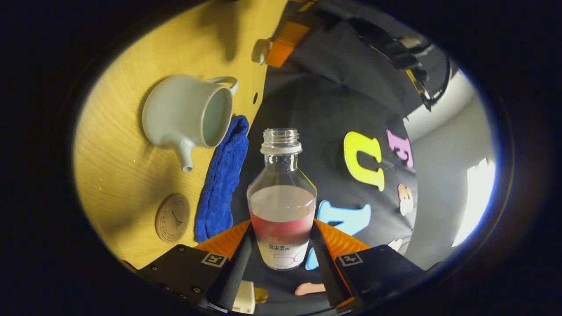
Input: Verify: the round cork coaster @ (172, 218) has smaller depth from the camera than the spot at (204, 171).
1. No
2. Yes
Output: 2.
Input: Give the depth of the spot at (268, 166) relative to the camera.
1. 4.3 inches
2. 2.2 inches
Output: 1.
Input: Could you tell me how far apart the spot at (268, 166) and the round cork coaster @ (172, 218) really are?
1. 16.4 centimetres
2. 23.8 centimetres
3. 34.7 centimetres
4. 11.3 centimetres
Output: 1.
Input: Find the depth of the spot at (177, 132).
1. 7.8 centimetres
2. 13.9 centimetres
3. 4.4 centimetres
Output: 1.
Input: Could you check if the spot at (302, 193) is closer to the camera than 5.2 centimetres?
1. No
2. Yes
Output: 1.
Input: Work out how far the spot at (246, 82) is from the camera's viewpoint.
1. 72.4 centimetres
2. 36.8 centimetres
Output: 2.
